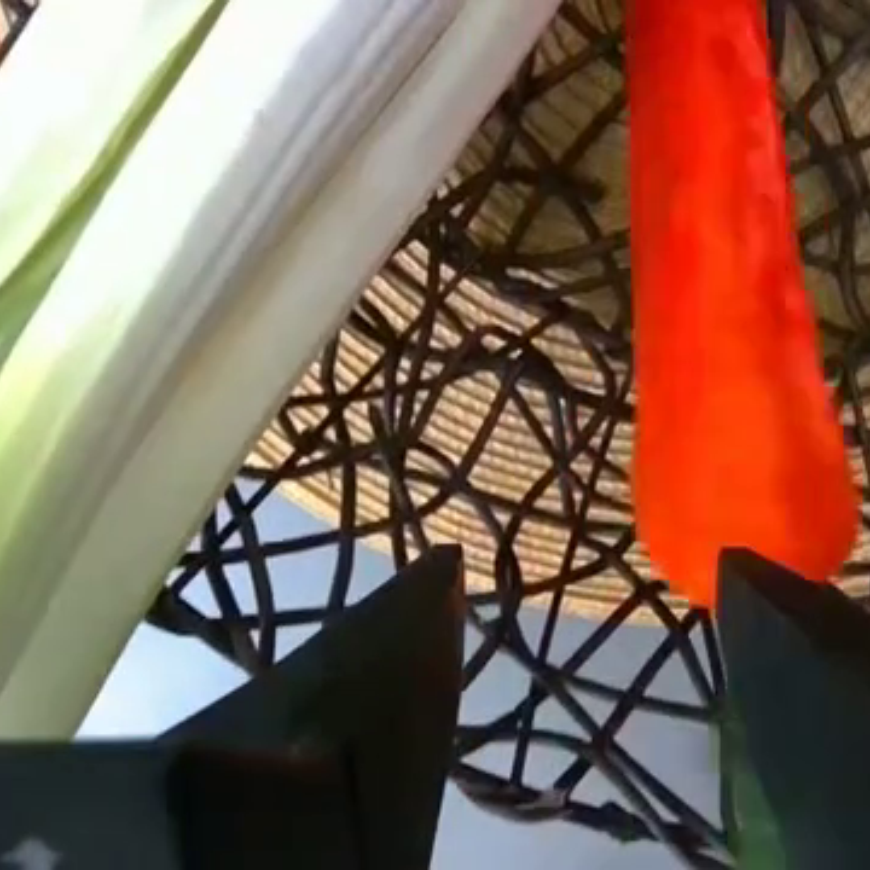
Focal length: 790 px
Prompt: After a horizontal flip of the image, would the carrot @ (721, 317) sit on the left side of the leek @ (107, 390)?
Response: yes

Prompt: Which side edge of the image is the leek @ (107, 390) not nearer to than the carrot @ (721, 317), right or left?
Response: right

